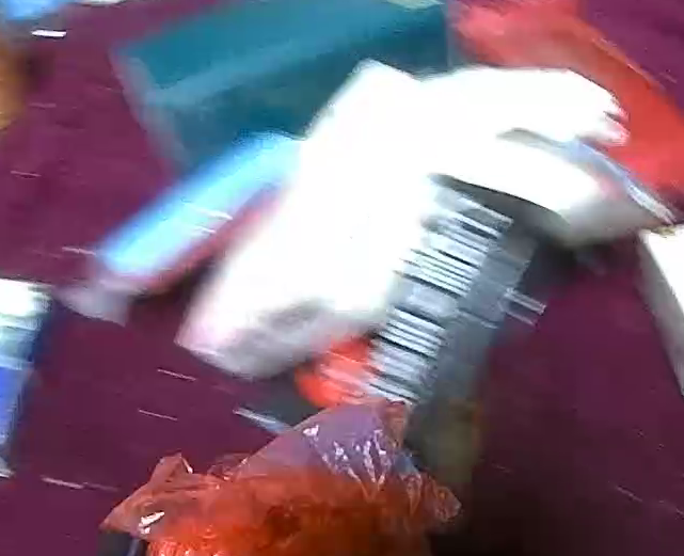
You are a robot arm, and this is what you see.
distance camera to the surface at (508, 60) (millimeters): 302
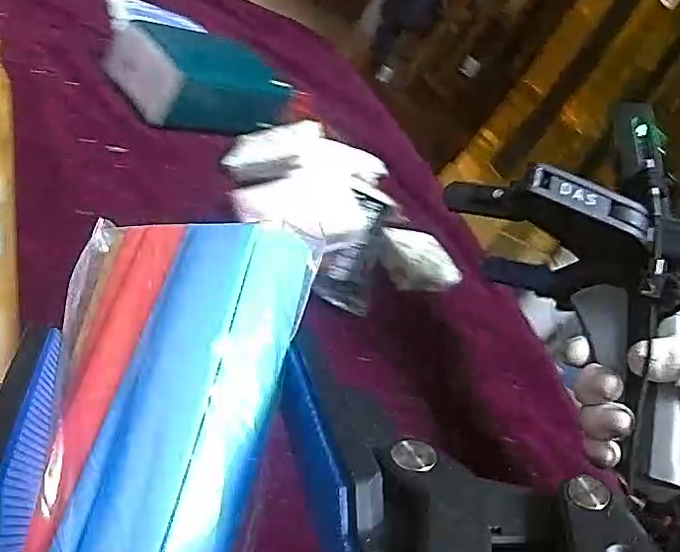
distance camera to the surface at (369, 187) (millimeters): 475
